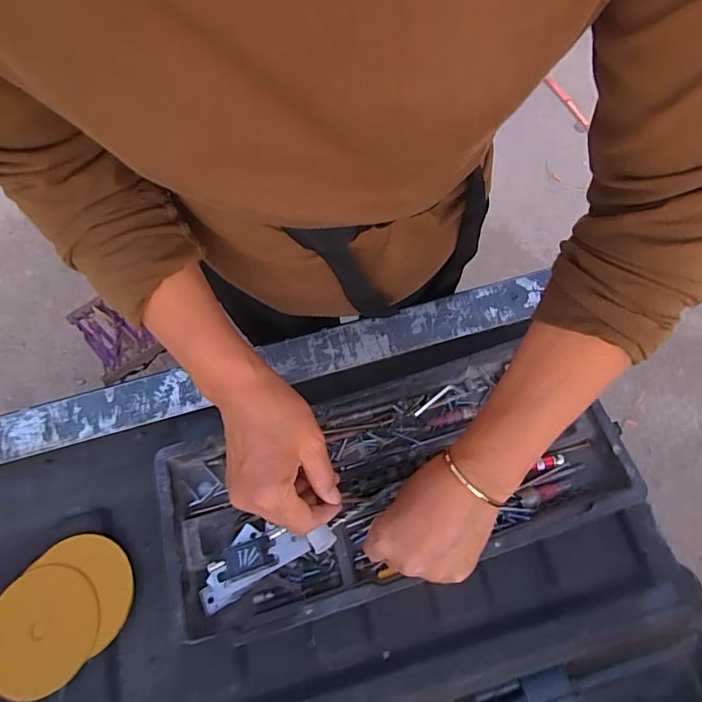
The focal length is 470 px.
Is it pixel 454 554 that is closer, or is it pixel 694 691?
pixel 454 554

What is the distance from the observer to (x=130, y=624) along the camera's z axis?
44.8 centimetres

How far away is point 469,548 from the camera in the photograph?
35.5 centimetres

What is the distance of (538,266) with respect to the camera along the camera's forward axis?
1454 mm

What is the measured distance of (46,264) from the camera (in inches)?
61.28

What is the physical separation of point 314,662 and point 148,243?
375 millimetres

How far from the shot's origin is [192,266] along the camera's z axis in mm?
366

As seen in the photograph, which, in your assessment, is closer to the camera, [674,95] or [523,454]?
[674,95]

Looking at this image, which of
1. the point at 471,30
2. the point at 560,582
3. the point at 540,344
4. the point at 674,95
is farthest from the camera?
the point at 560,582

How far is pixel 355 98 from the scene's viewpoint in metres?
0.212

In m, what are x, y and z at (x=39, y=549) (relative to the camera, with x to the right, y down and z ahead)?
(-0.304, 0.194, 0.488)

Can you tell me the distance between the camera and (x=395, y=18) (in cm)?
17.5

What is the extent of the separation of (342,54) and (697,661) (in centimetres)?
58.9

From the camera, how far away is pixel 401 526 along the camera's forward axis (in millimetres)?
355

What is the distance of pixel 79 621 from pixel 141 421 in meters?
0.183

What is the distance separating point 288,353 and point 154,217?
206 millimetres

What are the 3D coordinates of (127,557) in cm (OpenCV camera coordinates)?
(-21.3, 19.7, 47.3)

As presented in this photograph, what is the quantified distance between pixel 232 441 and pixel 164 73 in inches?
9.68

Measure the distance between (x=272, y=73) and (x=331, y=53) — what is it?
27mm

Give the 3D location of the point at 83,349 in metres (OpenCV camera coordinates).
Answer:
(-0.804, -0.006, 1.482)

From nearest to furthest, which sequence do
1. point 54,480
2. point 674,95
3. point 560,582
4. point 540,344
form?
point 674,95 < point 540,344 < point 560,582 < point 54,480

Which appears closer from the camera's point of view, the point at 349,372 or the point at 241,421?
the point at 241,421

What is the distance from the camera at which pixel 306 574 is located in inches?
17.51
